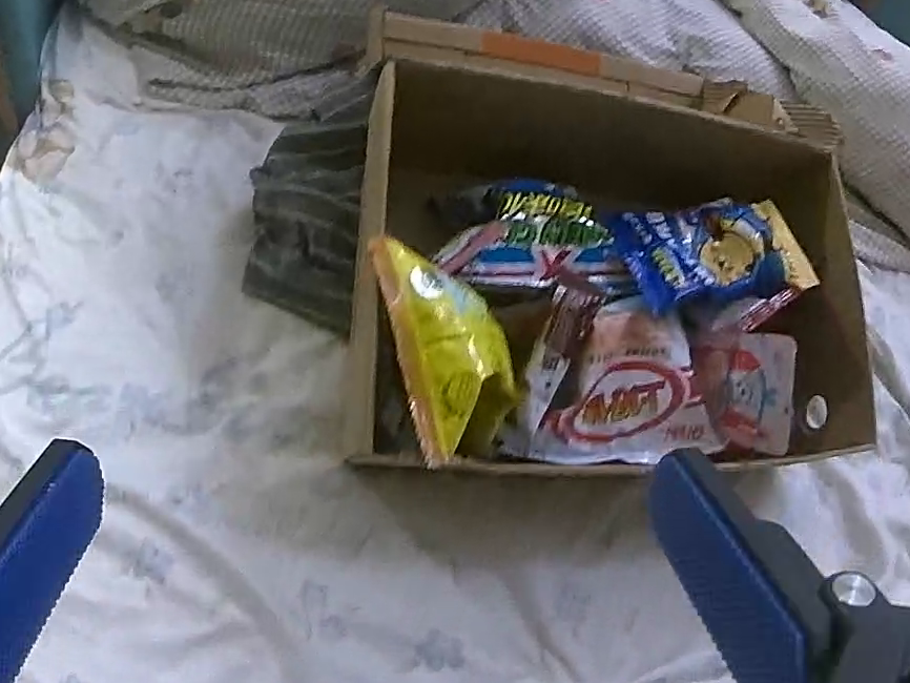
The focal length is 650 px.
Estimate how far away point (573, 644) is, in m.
0.267
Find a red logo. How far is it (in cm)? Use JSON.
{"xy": [622, 399], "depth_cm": 29.5}
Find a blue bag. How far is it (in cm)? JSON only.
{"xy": [710, 251], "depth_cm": 31.6}
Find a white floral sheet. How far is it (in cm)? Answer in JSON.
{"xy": [264, 641], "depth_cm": 25.5}
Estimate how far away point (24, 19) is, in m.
0.468
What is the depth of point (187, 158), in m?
0.470
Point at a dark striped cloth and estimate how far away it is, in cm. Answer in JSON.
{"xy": [307, 231], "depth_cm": 38.0}
